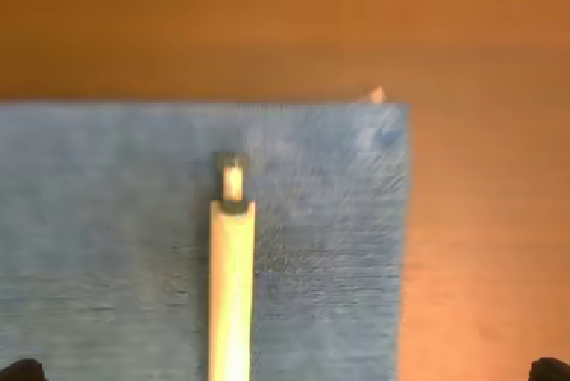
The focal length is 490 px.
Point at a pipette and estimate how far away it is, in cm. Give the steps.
Position in the image: (231, 298)
Endpoints: (207, 316), (250, 316)
Size in pixels = 250 − 207 = 43 px
Real size ≈ 2.6 cm
Distance = focal length × real size / size in pixels = 490 × 2.6 / 43 = 29.6 cm
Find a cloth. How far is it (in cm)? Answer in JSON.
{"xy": [43, 267], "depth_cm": 29.8}
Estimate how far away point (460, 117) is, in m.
0.31
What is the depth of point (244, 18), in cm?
30.0
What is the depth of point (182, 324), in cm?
30.3
